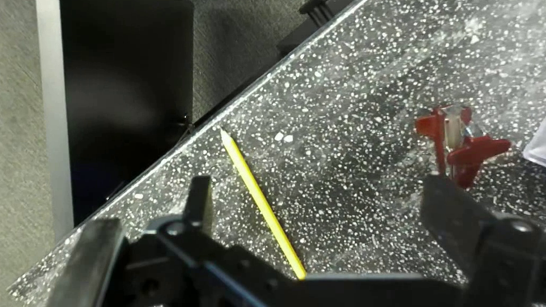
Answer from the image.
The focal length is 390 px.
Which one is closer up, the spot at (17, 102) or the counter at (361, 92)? The counter at (361, 92) is closer to the camera.
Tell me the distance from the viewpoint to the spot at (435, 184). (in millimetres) 159 millimetres from the camera.
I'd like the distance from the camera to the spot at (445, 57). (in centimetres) Roughly 27.8 centimetres.
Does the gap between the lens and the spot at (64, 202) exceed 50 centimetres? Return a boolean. False
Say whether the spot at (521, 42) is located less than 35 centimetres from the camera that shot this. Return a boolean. True
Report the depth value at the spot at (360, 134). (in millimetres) Estimated at 291 millimetres.
